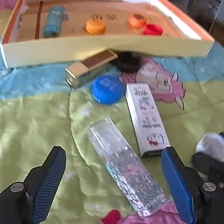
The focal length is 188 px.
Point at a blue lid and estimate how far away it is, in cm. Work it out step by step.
Location: (105, 88)
Opposite edges: (91, 90), (123, 90)
Size in the image = 123 - 91 = 32 px
Real size ≈ 3.1 cm
Depth = focal length × real size / size in the image = 188 × 3.1 / 32 = 18.2 cm
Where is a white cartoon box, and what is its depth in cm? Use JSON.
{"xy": [147, 119], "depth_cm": 16.2}
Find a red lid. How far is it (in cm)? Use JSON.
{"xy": [153, 30], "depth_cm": 28.7}
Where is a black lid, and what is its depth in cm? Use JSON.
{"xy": [129, 63], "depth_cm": 21.7}
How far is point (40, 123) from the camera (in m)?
0.154
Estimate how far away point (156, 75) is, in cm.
21.9
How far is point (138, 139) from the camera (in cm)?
15.3
